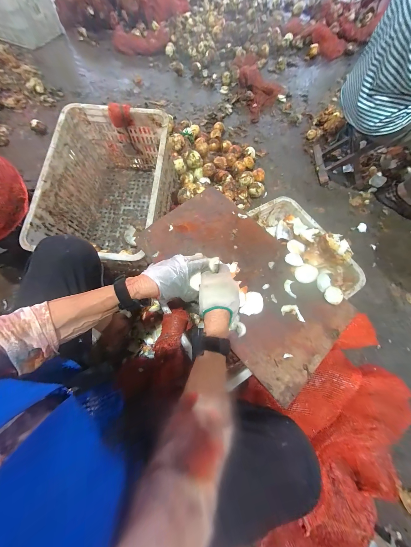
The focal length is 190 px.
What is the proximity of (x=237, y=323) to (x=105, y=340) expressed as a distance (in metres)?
0.449

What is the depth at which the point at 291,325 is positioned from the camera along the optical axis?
45.2 cm

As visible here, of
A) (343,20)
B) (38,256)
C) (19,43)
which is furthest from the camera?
(343,20)

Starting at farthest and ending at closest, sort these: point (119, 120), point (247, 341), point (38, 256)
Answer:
1. point (119, 120)
2. point (247, 341)
3. point (38, 256)

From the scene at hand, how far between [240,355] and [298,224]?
0.401 metres

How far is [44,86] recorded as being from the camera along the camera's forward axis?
117.8 centimetres

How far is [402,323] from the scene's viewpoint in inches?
30.91

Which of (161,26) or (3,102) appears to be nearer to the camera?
(3,102)

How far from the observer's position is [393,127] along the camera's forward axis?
0.930 metres

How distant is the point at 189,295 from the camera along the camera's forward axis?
1.304ft

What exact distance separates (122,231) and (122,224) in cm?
3.5

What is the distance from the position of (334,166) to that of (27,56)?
2.132 m

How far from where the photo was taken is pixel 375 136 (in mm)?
979

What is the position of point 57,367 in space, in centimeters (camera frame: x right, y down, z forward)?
(-26.3, 16.8, 33.6)

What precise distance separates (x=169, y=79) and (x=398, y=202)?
1666 mm

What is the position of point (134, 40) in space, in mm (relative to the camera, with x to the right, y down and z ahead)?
(-517, -1685, 1367)

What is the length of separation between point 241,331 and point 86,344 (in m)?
0.328

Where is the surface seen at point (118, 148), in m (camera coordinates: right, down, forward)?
(-0.363, -0.524, 0.789)

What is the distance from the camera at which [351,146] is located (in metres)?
1.049

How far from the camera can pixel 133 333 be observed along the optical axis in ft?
2.255

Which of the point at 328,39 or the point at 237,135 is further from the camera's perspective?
the point at 328,39

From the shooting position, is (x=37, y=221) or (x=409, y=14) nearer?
(x=37, y=221)

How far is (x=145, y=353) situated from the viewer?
2.233ft
